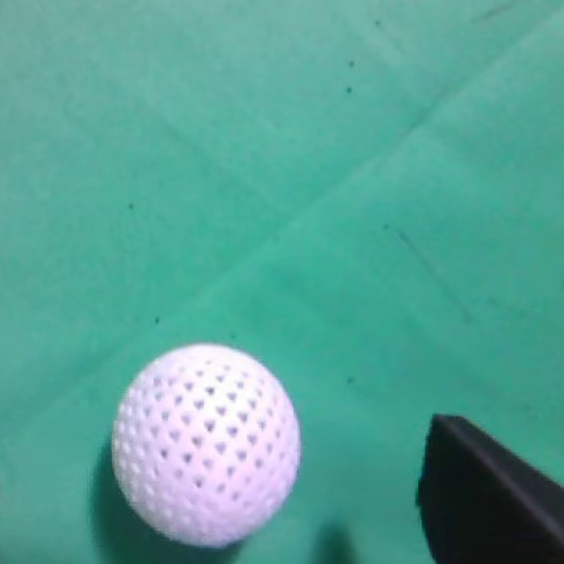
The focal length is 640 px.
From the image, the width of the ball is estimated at 0.039 meters.
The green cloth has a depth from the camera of 0.160 meters.
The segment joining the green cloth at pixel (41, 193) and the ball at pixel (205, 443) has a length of 0.076 meters.
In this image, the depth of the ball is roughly 0.125 meters.
